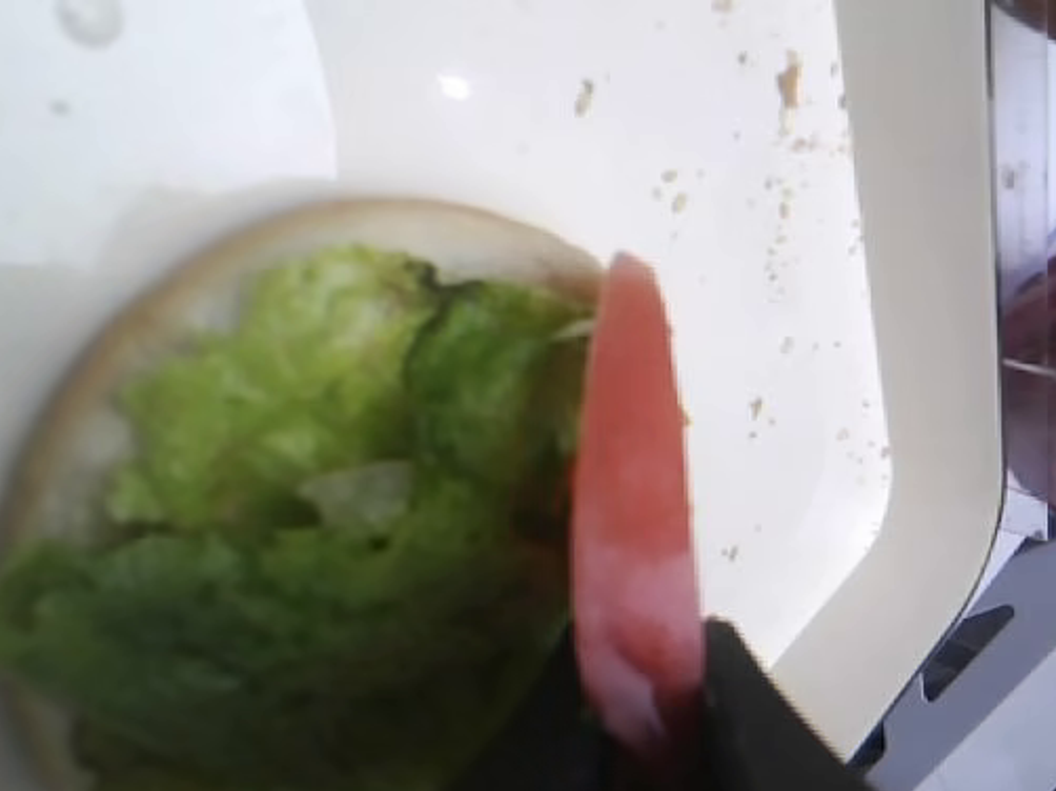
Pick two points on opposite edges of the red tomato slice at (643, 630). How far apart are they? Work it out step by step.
Physical size ≈ 1.2 cm
Endpoints: (577, 636), (701, 625)
Size in the image = √((701 - 577)² + (636 - 625)²) = 124 px
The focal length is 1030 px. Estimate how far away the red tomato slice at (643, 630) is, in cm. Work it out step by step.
Depth = focal length · physical size / size in the image = 1030 · 1.2 / 124 = 10.0 cm
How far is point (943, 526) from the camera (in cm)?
24.6
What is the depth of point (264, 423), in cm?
10.5
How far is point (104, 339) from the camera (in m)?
0.106
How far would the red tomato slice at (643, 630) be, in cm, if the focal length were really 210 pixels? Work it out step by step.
Depth = focal length · physical size / size in the image = 210 · 1.2 / 124 = 2.0 cm
